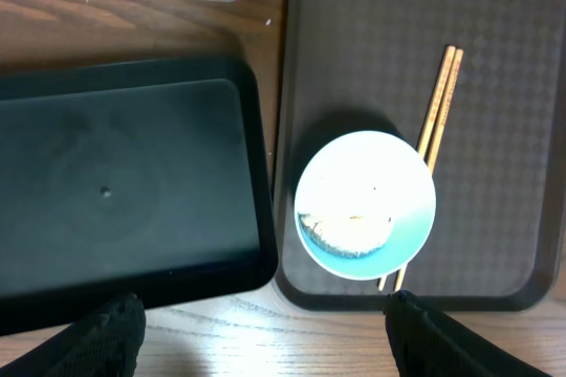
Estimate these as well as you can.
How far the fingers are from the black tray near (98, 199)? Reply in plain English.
It's 24.1 cm.

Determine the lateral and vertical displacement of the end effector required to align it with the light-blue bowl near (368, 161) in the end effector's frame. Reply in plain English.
Move the gripper 9.3 cm right and 3.7 cm down.

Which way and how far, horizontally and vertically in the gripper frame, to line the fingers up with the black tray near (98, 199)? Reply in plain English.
In the gripper frame, pointing the fingers straight at the black tray near (98, 199) calls for a shift of 14.0 cm left and 6.3 cm down.

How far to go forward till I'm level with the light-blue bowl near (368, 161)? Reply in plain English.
Around 20.9 cm to go.

